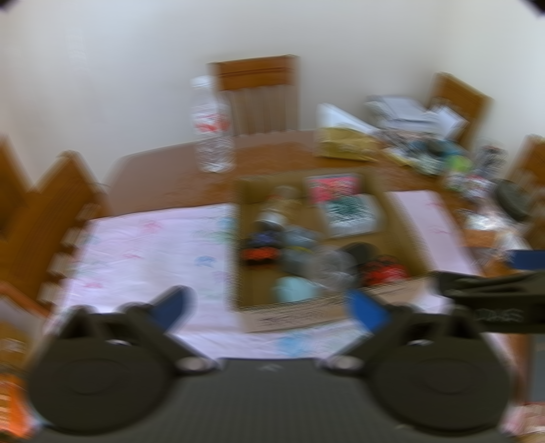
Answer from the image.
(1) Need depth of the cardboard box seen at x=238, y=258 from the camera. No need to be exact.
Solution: about 13 in
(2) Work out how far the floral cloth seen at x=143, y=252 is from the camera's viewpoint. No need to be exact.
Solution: about 16 in
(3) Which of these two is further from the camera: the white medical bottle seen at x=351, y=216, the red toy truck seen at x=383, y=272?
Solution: the white medical bottle
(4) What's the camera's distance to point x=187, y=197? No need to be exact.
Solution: about 20 in
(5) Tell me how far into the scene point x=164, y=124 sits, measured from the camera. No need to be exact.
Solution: about 48 in
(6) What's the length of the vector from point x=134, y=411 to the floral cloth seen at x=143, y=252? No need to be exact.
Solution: about 17 in
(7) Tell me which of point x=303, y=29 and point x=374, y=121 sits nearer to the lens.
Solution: point x=303, y=29
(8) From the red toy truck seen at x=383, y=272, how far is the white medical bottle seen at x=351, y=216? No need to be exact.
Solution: about 4 in
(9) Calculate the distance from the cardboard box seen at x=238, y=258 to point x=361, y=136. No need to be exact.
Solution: about 17 in
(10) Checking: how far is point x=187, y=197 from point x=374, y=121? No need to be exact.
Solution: about 51 in
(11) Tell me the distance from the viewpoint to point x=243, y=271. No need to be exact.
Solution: about 14 in
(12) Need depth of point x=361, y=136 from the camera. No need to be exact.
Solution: about 21 in
